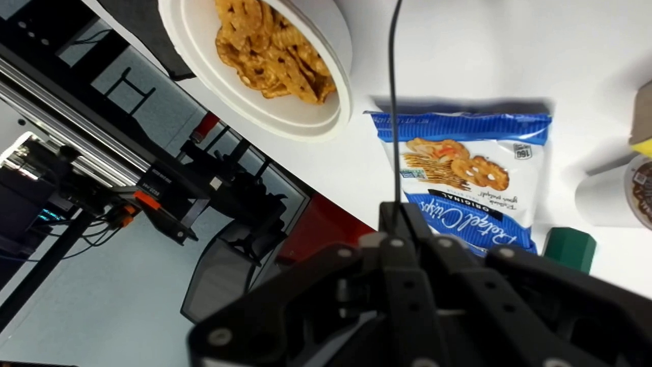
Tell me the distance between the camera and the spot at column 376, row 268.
0.121 metres
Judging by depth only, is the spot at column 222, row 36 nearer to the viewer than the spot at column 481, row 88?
No
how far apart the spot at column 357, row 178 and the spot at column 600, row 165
0.259 metres
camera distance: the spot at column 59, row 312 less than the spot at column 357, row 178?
No
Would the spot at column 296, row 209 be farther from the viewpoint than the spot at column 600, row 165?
Yes
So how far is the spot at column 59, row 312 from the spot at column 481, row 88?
2.531 metres
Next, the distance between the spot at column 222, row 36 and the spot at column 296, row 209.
2.337 metres
